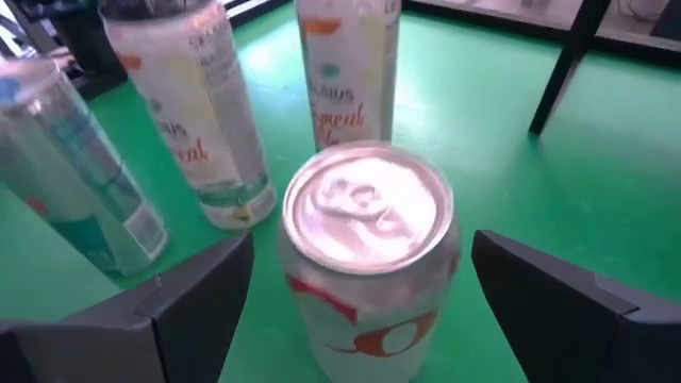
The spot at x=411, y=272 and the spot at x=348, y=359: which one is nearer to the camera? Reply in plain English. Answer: The spot at x=411, y=272 is nearer.
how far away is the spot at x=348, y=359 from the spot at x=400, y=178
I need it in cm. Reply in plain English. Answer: Around 7.5 centimetres.
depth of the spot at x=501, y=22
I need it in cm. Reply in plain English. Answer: Looks like 45.4 centimetres.
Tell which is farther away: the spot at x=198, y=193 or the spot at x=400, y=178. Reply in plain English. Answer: The spot at x=198, y=193 is further away.
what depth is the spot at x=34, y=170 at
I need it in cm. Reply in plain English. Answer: Maybe 16.4 centimetres.
